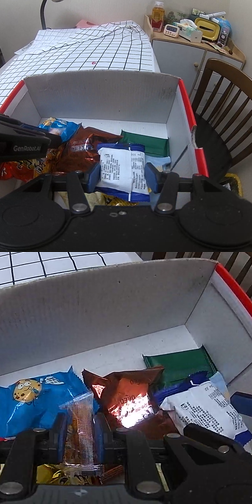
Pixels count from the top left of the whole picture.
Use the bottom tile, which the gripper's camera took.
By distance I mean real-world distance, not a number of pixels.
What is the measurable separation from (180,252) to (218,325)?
0.568 metres

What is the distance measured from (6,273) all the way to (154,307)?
0.224 meters

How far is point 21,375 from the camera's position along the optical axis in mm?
227

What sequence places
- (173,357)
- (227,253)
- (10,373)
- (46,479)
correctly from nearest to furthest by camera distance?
(46,479) → (10,373) → (173,357) → (227,253)

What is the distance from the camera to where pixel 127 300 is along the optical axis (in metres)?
0.214

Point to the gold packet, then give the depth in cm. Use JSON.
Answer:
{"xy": [51, 475], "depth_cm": 13.7}

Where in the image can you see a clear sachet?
[81,429]

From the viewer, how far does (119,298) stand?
0.206m

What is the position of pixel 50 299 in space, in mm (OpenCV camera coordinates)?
(-58, -61, 170)

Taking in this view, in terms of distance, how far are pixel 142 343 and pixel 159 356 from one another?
0.096 ft

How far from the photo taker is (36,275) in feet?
0.978

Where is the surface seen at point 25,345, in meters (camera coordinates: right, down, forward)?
(-0.091, -0.029, 0.200)

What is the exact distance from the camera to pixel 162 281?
0.212 meters

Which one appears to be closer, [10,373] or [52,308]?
[52,308]

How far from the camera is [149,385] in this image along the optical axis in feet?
0.633

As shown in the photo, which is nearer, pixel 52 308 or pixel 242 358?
pixel 52 308

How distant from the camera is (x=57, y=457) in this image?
0.296ft

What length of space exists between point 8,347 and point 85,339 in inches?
3.13

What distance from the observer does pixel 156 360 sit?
0.849ft
